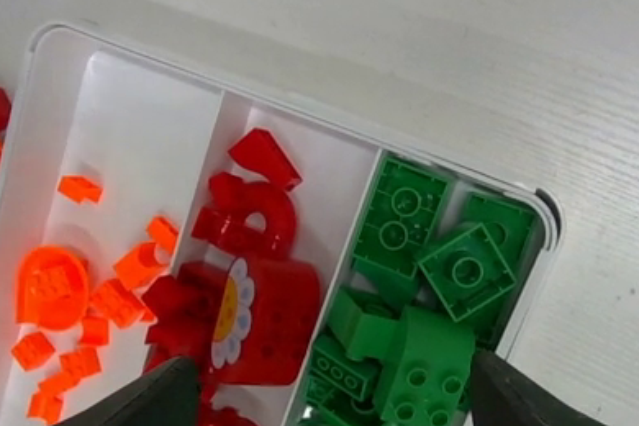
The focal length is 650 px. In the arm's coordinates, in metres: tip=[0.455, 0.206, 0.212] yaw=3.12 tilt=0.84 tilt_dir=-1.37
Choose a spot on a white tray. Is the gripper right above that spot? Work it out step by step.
White tray: pixel (107, 108)
Where the gripper would land: (419, 312)
Offset right in the image ≈ -0.175 m
Offset up in the image ≈ 0.105 m
Image right, in the arm's axes = (cos(yaw), sin(yaw)) = (cos(3.12), sin(3.12)) = (-1.000, 0.022)
Image up, in the arm's axes = (-sin(yaw), cos(yaw)) = (-0.022, -1.000)
Move = offset right × image right + offset up × image up = -0.175 × (-1.000, 0.022) + 0.105 × (-0.022, -1.000) = (0.173, -0.109) m
Target = tip + move = (0.455, 0.206) + (0.173, -0.109) = (0.628, 0.097) m
Length of the move = √(0.173² + (-0.109)²) = 0.204 m
Lined up (within 0.02 m)? 0.204 ≥ 0.02, so no
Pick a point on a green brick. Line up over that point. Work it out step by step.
Green brick: pixel (467, 271)
Where the gripper would land: (419, 312)
Offset right in the image ≈ 0.021 m
Offset up in the image ≈ 0.017 m
Image right, in the arm's axes = (cos(yaw), sin(yaw)) = (cos(3.12), sin(3.12)) = (-1.000, 0.022)
Image up, in the arm's axes = (-sin(yaw), cos(yaw)) = (-0.022, -1.000)
Move = offset right × image right + offset up × image up = 0.021 × (-1.000, 0.022) + 0.017 × (-0.022, -1.000) = (-0.021, -0.017) m
Target = tip + move = (0.455, 0.206) + (-0.021, -0.017) = (0.434, 0.189) m
Length of the move = √((-0.021)² + (-0.017)²) = 0.027 m
Lined up already (within 0.02 m)? 0.027 ≥ 0.02, so no
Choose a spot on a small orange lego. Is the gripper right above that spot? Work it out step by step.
Small orange lego: pixel (77, 189)
Where the gripper would land: (419, 312)
Offset right in the image ≈ -0.187 m
Offset up in the image ≈ 0.061 m
Image right, in the arm's axes = (cos(yaw), sin(yaw)) = (cos(3.12), sin(3.12)) = (-1.000, 0.022)
Image up, in the arm's axes = (-sin(yaw), cos(yaw)) = (-0.022, -1.000)
Move = offset right × image right + offset up × image up = -0.187 × (-1.000, 0.022) + 0.061 × (-0.022, -1.000) = (0.186, -0.065) m
Target = tip + move = (0.455, 0.206) + (0.186, -0.065) = (0.641, 0.141) m
Length of the move = √(0.186² + (-0.065)²) = 0.197 m
Lined up (within 0.02 m)? 0.197 ≥ 0.02, so no
